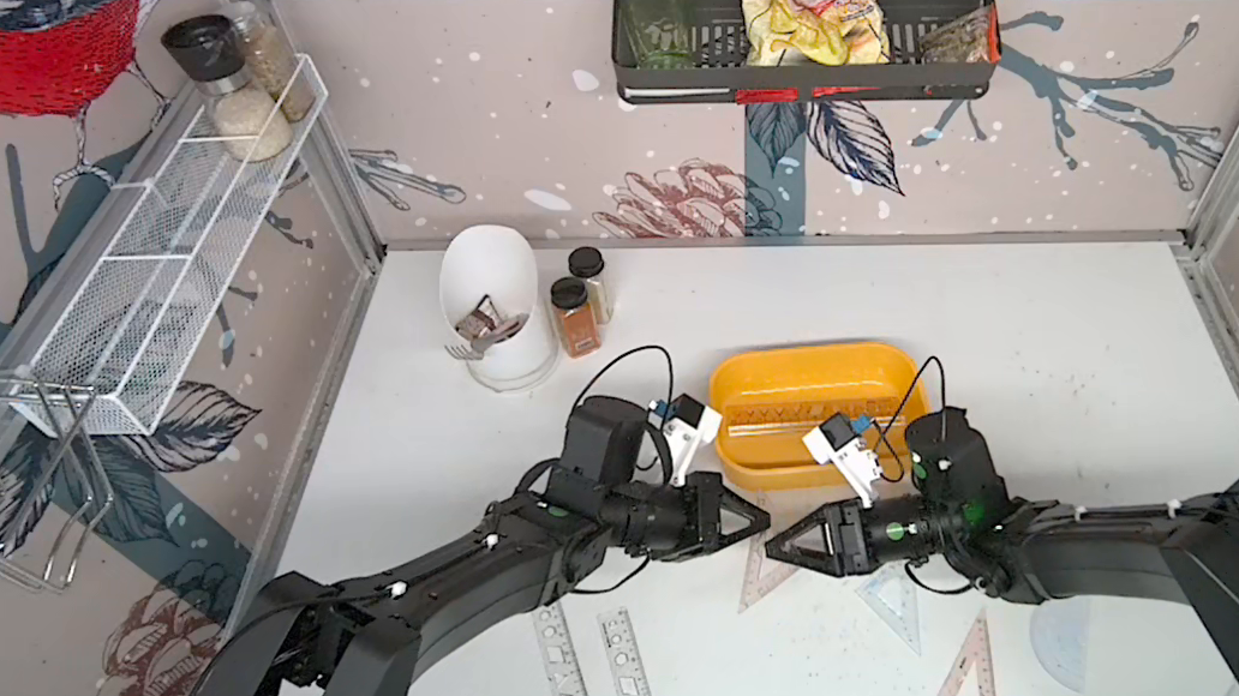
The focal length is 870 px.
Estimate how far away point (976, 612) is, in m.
0.892
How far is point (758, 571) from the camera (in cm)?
81.9
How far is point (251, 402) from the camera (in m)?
1.006
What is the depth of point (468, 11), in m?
1.026
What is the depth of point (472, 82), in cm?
109.5
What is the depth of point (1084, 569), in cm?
62.4
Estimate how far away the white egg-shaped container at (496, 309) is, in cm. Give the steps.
Edge pixels: (479, 225), (513, 393)
Real size ≈ 21.0 cm
Size in the image = √((513 - 479)² + (393 - 225)²) = 171 px
Depth = focal length × real size / size in the image = 870 × 21.0 / 171 = 106.8 cm
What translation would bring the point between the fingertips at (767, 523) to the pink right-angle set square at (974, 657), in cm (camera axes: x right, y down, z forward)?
20.5, 13.7, 2.4
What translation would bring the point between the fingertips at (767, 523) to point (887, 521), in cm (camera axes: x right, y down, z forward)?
10.7, -1.4, -5.1
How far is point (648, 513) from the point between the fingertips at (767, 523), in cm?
13.9
